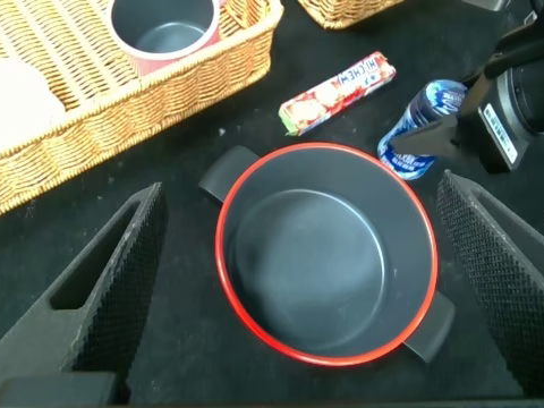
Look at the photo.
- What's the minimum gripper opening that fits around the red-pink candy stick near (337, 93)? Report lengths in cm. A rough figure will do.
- roughly 3 cm
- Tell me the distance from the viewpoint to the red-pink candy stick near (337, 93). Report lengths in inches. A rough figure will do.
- The red-pink candy stick near (337, 93) sits about 13 in away.
